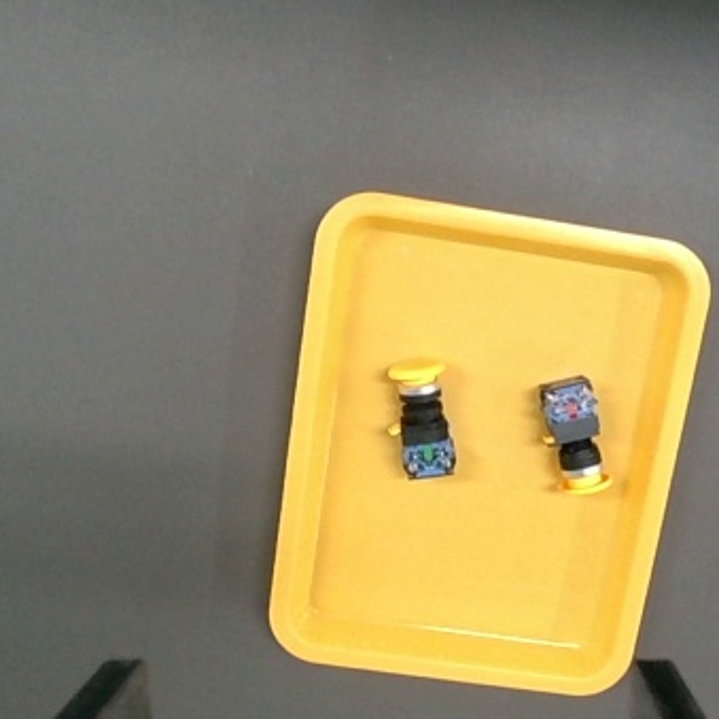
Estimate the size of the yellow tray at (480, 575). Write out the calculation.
Actual size: about 33.2 cm
Edge pixels: (453, 679), (519, 217)
Apparent size = sqrt((519 - 453)^2 + (679 - 217)^2) = 467 px
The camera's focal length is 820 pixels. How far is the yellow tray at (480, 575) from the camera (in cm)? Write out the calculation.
Distance from the camera = focal length * actual size / apparent size = 820 * 33.2 / 467 = 58.3 cm
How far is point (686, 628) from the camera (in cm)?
62.3
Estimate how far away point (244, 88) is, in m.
0.543
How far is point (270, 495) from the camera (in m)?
0.597
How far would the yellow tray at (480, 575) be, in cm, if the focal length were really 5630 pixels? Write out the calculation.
Distance from the camera = focal length * actual size / apparent size = 5630 * 33.2 / 467 = 400.2 cm
